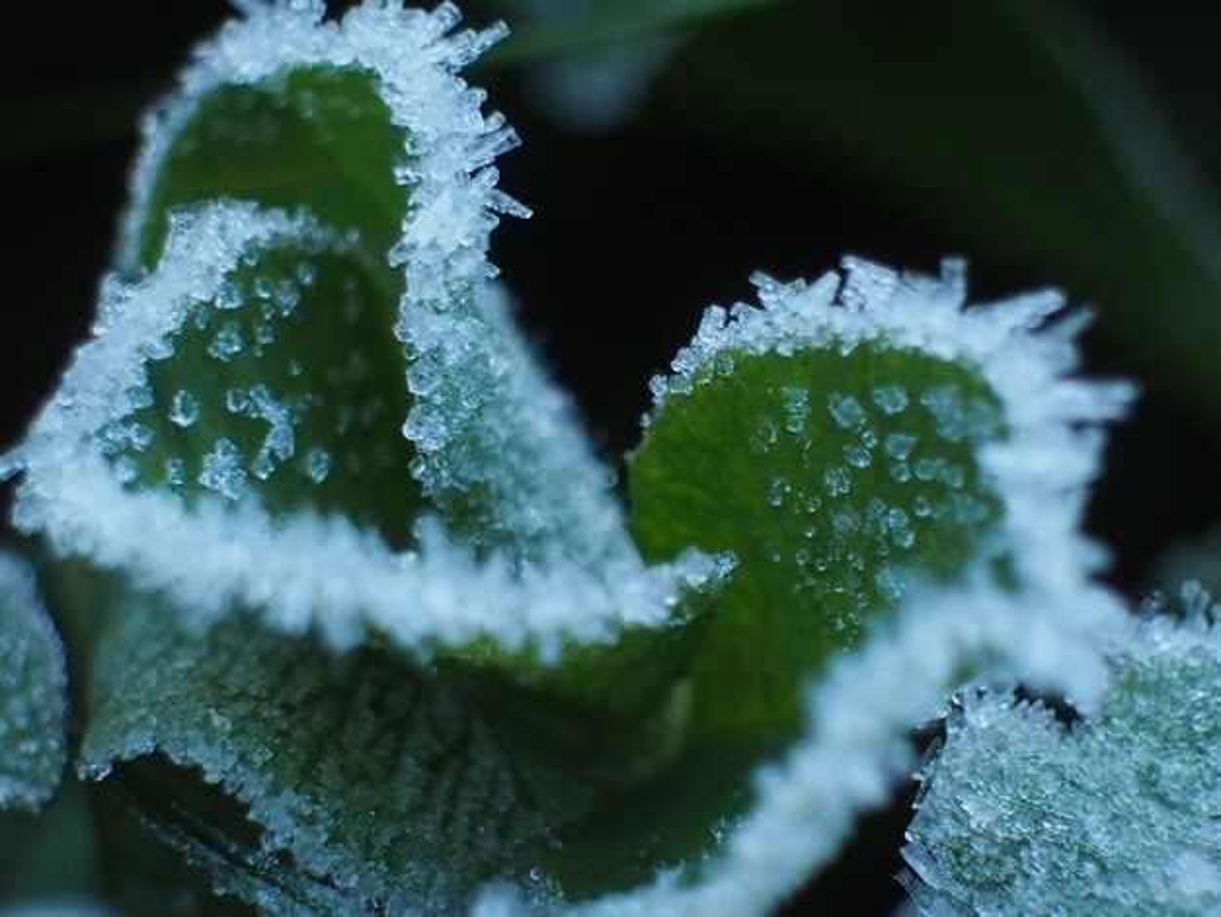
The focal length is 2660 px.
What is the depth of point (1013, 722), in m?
0.053
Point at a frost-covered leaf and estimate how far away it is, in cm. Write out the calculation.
Pixel: (820, 594)
Edges: (679, 910), (960, 272)
Size in pixels = sqrt((960 - 679)^2 + (910 - 272)^2) = 697 px
Physical size ≈ 1.3 cm
Depth = focal length * physical size / size in pixels = 2660 * 1.3 / 697 = 5.0 cm
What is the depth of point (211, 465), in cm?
5.3
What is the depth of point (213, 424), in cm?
5.4
